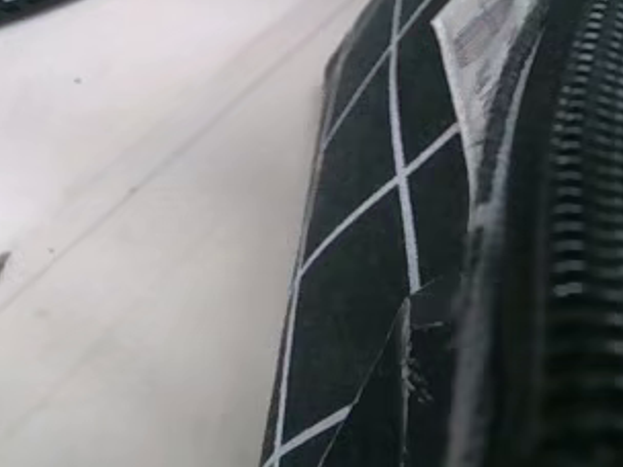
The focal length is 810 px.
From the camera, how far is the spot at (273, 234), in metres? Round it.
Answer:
It's roughly 0.22 metres from the lens.
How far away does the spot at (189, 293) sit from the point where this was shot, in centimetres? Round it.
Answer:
About 21 centimetres from the camera.
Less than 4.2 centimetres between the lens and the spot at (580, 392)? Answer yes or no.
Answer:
no
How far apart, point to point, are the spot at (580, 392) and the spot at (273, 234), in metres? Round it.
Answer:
Estimated: 0.16 metres.
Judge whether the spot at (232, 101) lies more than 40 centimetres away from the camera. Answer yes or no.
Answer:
no
